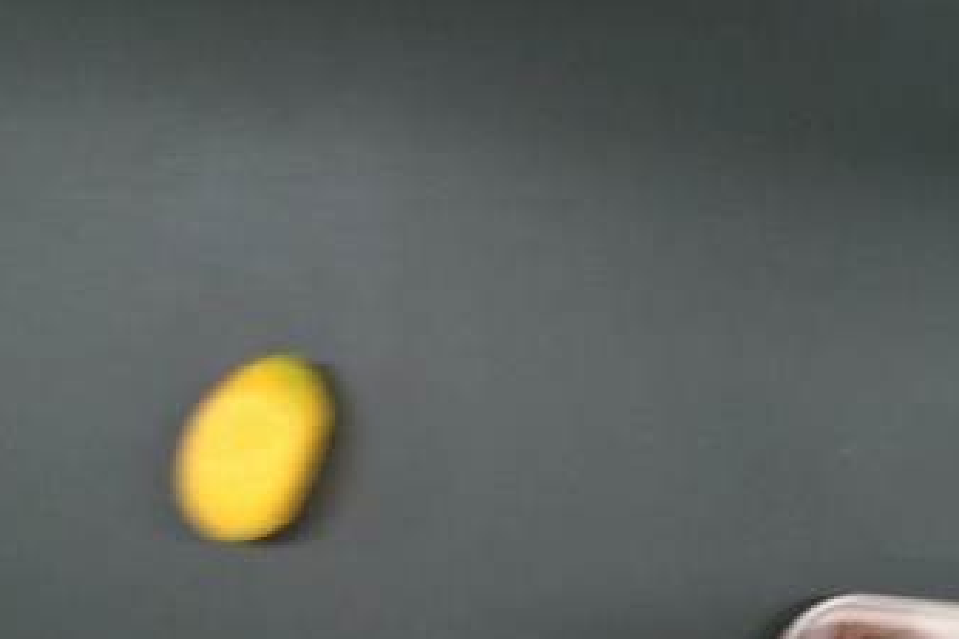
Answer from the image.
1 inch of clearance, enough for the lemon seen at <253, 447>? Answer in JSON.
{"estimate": false}

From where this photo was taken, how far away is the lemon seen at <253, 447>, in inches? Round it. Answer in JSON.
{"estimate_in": 18}

